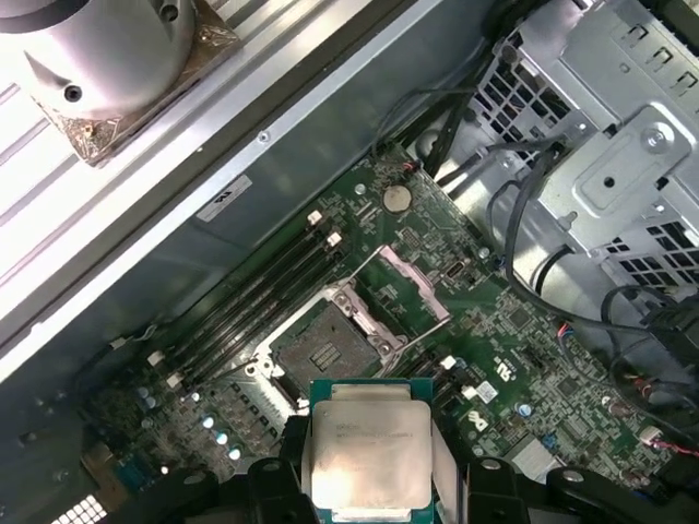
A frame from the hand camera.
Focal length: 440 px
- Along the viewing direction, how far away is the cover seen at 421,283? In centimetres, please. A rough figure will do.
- 30 cm
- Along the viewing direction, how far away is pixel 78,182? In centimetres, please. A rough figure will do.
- 35 cm
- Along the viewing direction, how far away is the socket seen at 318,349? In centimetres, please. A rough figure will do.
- 31 cm
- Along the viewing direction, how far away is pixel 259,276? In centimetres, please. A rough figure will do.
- 31 cm
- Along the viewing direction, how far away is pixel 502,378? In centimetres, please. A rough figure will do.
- 31 cm
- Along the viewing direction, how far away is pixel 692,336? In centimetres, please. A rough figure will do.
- 23 cm
